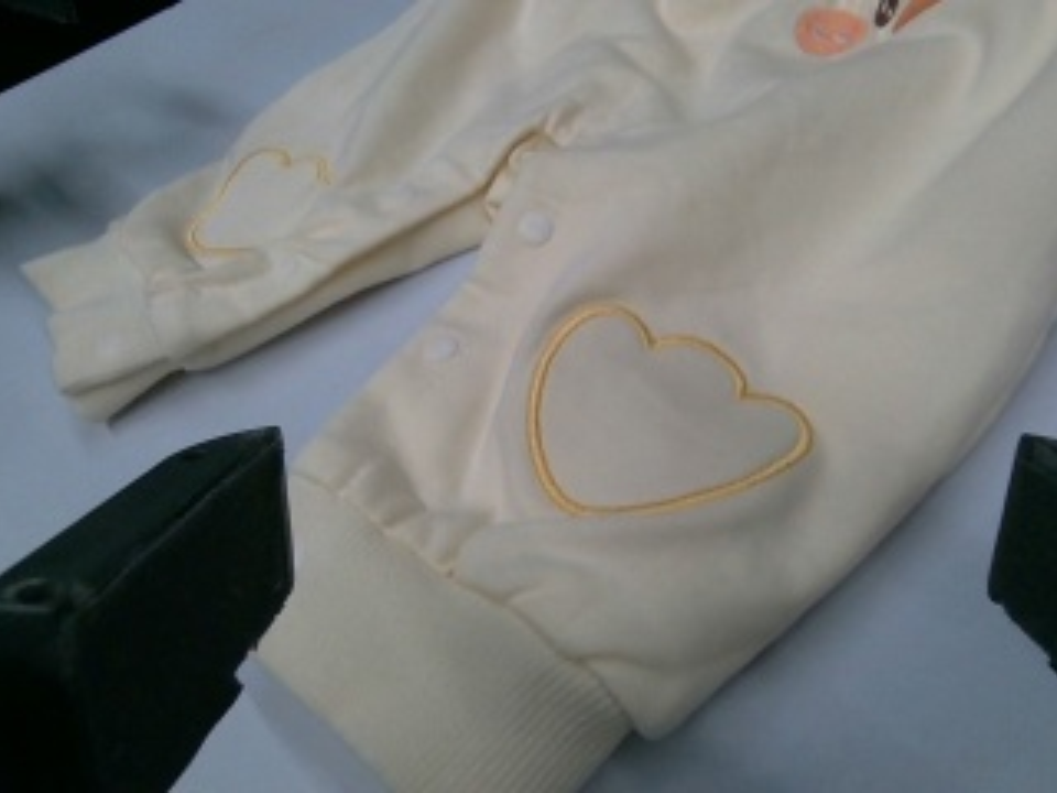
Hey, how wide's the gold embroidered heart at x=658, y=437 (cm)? Roughly 5.9 centimetres.
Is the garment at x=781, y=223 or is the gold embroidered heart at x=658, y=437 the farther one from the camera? The garment.
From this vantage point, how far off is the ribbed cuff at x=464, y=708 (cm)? Roughly 12.7 centimetres.
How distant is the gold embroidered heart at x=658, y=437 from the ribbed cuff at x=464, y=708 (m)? Roughly 0.065 metres.
